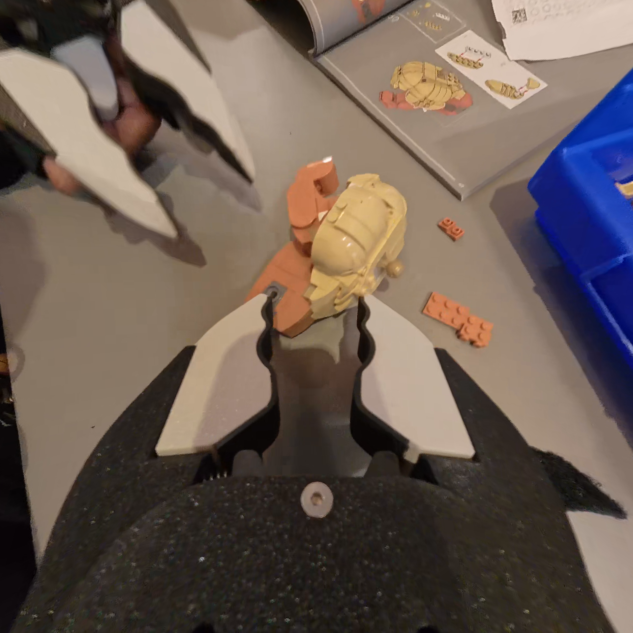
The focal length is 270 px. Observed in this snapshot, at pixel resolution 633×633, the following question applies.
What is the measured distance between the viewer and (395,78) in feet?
0.732

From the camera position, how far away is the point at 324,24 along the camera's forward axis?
0.215 meters

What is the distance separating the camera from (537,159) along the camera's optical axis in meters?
0.194

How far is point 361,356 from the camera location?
0.358ft

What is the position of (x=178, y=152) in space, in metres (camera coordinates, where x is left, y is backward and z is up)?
(0.118, -0.226, 0.140)

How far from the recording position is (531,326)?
0.162 m

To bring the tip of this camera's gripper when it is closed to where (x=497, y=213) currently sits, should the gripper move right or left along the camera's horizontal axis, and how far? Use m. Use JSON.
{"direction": "right", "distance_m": 0.126}

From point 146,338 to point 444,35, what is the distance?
0.349 metres

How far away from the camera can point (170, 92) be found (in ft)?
0.470

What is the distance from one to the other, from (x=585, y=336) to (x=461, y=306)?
0.241 feet

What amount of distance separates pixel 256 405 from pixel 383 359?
43mm

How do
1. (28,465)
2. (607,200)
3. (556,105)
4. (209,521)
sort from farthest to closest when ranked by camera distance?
(556,105), (28,465), (607,200), (209,521)

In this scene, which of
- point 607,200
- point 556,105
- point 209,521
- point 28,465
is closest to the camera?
point 209,521

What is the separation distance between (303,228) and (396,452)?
0.119 m

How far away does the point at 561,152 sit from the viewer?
134 mm

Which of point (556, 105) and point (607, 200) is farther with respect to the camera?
point (556, 105)

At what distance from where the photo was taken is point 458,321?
162 mm

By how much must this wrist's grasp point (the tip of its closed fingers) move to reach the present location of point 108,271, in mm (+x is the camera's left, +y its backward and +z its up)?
(156, -55, 24)

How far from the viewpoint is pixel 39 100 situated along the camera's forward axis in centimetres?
11.7

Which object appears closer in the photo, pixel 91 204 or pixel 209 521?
pixel 209 521

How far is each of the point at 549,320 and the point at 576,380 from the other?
0.037 metres

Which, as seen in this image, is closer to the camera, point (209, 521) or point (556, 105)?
point (209, 521)

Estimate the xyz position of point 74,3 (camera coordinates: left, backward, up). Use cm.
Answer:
(11.0, -12.1, 14.2)

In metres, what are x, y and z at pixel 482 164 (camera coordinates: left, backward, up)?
(-0.121, -0.193, 0.111)

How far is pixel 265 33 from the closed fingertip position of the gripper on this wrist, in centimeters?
29.3

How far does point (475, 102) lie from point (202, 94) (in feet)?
0.670

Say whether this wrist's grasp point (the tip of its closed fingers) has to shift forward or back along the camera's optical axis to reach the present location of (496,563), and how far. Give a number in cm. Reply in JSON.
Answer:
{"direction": "back", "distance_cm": 10.2}
